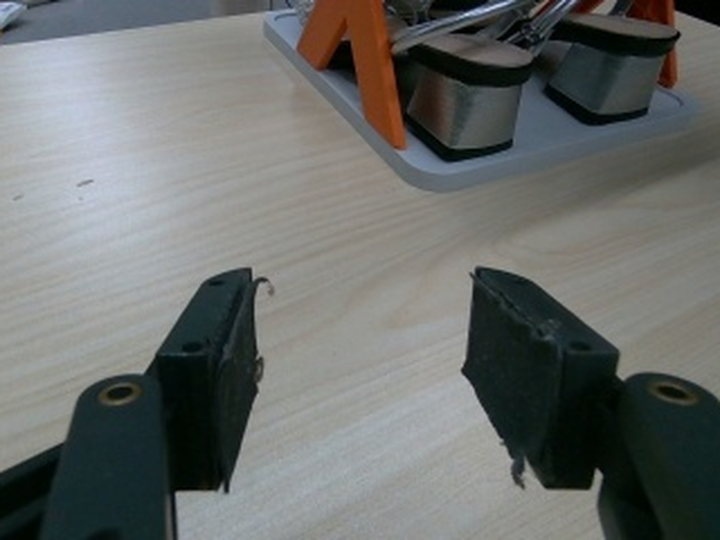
What depth would a depth sensor at the camera report for the spot at (313, 383)?
[A] 33.3 centimeters
[B] 18.5 centimeters
B
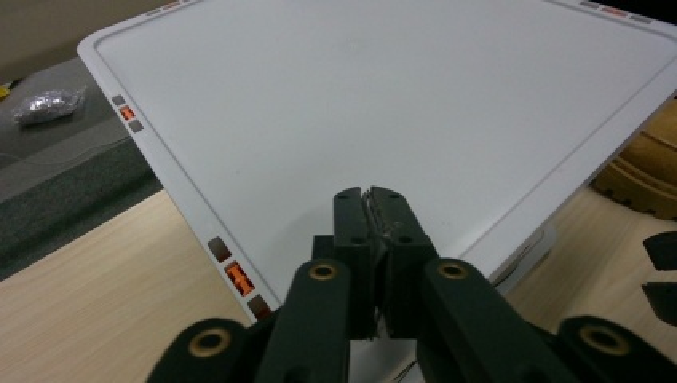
What depth would a depth sensor at the camera report for the spot at (316, 16)?
[A] 21.3 centimeters
[B] 11.1 centimeters
A
